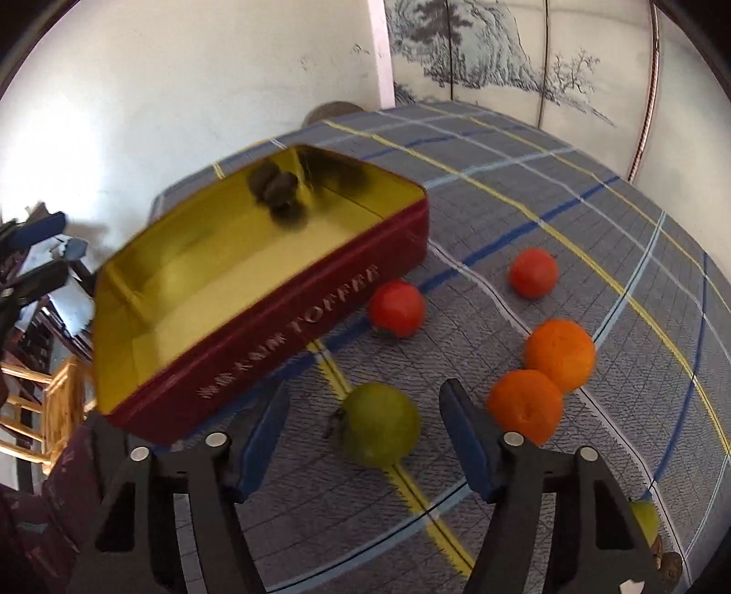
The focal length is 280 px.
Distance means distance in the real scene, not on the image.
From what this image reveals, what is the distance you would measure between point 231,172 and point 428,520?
0.300 m

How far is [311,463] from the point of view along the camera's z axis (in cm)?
11.7

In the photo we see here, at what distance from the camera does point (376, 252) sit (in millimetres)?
153

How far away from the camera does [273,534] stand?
0.094m

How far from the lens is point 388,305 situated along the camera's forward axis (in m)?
0.141

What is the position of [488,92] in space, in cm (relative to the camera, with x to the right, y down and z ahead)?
(53.2, -93.4, 84.1)

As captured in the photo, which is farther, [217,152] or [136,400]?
[217,152]

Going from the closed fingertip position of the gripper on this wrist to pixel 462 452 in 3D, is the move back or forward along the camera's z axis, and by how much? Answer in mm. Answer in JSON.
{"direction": "back", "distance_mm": 47}

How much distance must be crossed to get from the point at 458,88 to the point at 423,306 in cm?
138.1

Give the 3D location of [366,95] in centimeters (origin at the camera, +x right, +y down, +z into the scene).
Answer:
(1.8, -133.8, 137.3)

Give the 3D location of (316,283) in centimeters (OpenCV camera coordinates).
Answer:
(-2.3, -1.3, 13.6)

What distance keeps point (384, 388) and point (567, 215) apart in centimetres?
25.1

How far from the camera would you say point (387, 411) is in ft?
0.336

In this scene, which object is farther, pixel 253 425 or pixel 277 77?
pixel 277 77

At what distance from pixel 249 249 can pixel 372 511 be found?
20.8cm

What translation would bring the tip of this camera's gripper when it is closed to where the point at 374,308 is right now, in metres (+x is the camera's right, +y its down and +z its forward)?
(0.004, -0.038, 0.016)

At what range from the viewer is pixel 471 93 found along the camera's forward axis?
36.24 inches

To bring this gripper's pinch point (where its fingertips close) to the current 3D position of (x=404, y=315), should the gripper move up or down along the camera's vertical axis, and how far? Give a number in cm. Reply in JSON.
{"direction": "up", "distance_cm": 3.4}

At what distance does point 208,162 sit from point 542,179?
163.0 cm

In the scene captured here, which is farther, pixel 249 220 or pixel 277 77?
pixel 277 77

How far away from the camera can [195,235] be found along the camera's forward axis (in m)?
0.234

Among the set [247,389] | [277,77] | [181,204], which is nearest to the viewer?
[247,389]

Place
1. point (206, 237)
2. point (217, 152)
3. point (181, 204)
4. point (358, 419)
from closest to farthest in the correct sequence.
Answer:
point (358, 419) → point (181, 204) → point (206, 237) → point (217, 152)

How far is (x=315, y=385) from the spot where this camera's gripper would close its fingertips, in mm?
29

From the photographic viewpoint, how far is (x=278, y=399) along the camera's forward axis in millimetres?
98

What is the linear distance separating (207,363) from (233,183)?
19.4 centimetres

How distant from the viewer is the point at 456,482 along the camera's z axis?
10.5 cm
